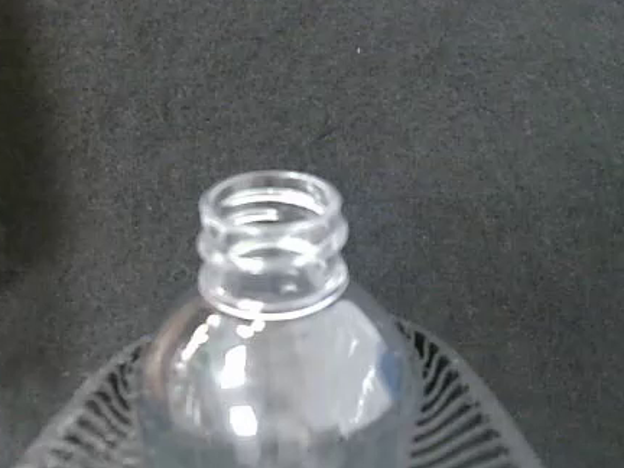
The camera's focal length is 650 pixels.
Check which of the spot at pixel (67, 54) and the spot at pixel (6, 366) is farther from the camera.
the spot at pixel (67, 54)

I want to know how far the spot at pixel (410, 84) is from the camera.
about 9.2 in

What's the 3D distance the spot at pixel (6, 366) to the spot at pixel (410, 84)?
about 6.3 in

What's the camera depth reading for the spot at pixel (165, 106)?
about 8.9 in

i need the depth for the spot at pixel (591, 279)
about 8.2 in

